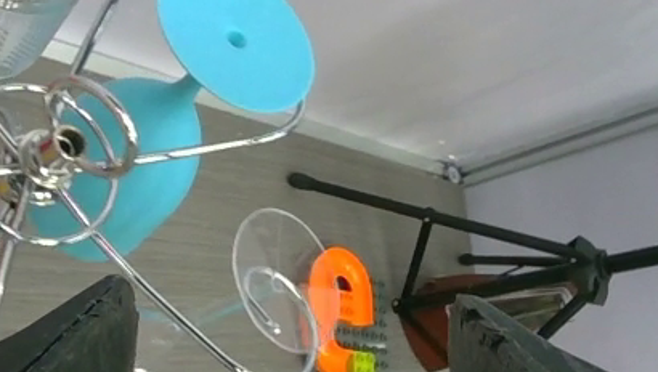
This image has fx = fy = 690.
Q: Is point (429, 0) set back farther from the camera than point (583, 209)? Return a boolean.
A: false
Q: Estimate the camera's range to point (546, 31). (in centimeters)
A: 71.7
Q: Next, the distance between point (464, 278) and point (645, 77). (in centimeters)
A: 32.4
